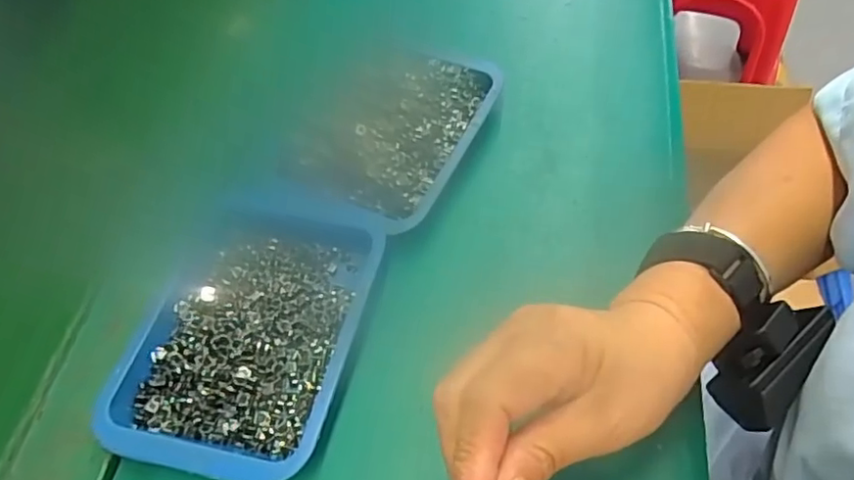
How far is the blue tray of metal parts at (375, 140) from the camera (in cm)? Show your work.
Opposite edges: (485, 63), (393, 234)
Real span: about 13.0 cm
Span in pixels = sqrt((485 - 393)^2 + (234 - 63)^2) = 194 px
Focal length: about 590 px
Depth = focal length * real span / span in pixels = 590 * 13.0 / 194 = 39.5 cm
